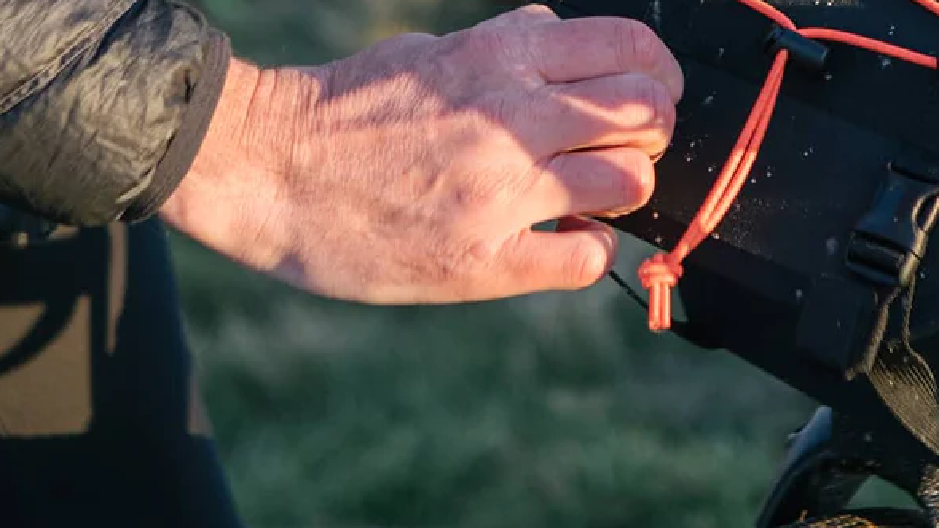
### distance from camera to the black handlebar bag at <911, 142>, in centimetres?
The camera is 83.9 centimetres from the black handlebar bag at <911, 142>.

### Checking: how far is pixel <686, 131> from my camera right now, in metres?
It's about 0.874 metres away.

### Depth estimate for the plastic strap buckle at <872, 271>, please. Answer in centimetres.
Depth: 82.5 centimetres.

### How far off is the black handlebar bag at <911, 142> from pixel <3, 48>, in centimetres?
About 25.9 centimetres.

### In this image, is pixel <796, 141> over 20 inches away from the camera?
yes

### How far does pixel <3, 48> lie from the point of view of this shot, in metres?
I'd say 0.827 metres.

